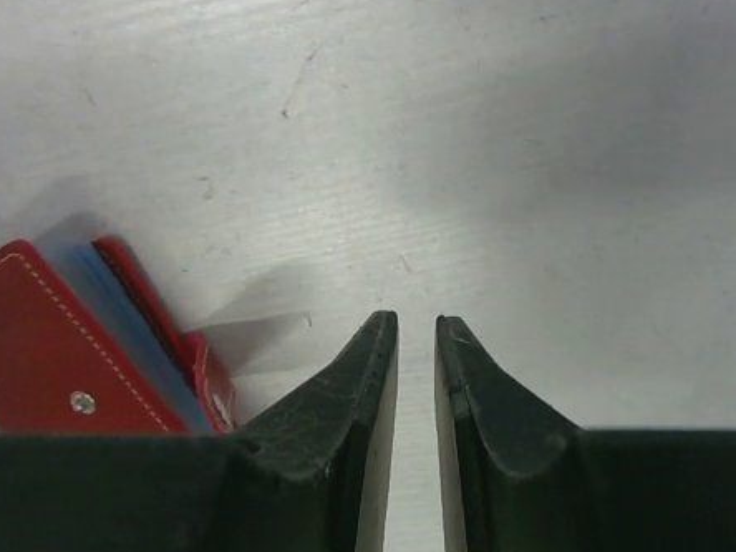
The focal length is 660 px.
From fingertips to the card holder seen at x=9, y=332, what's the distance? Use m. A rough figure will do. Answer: 0.14 meters in a straight line.
